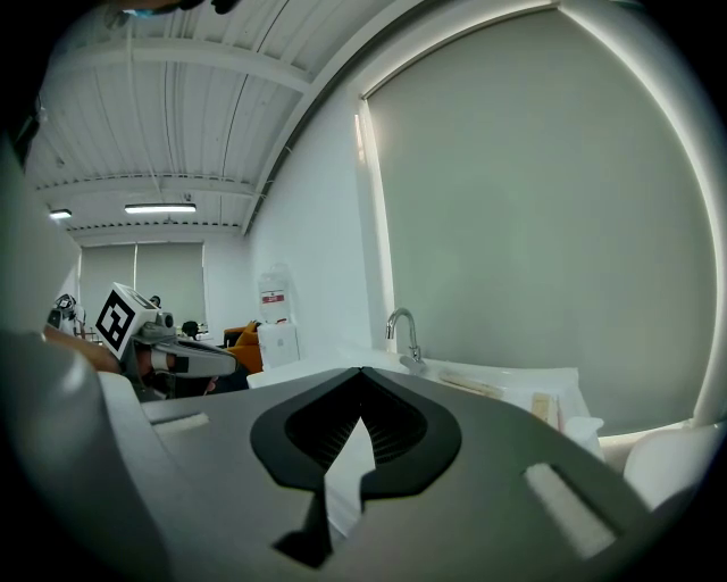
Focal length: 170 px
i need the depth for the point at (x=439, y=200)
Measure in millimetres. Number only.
670
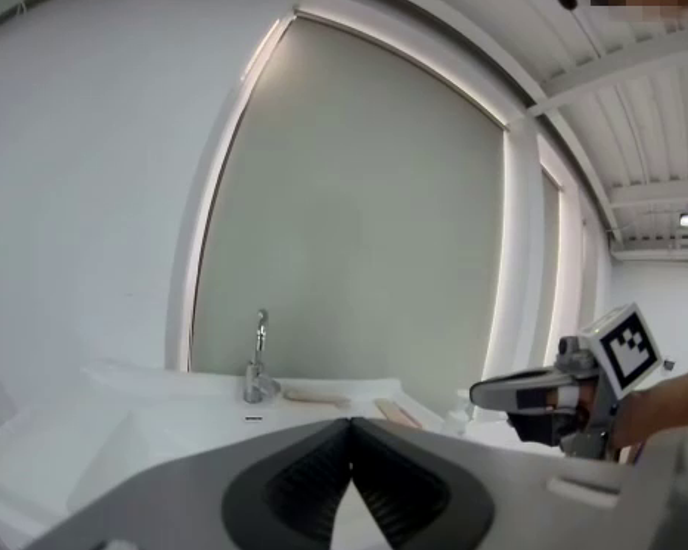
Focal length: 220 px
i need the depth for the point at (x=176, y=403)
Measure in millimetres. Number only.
404
